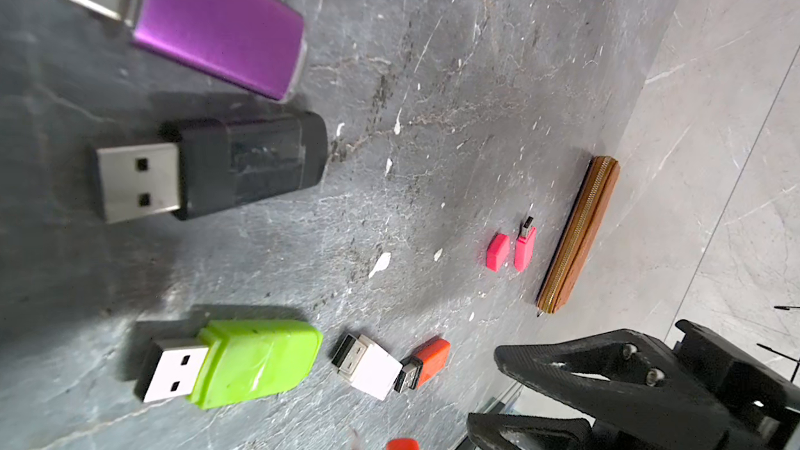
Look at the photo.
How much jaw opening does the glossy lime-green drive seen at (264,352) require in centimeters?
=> 2.0 centimeters
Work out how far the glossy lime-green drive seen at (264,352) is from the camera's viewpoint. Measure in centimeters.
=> 11.2 centimeters
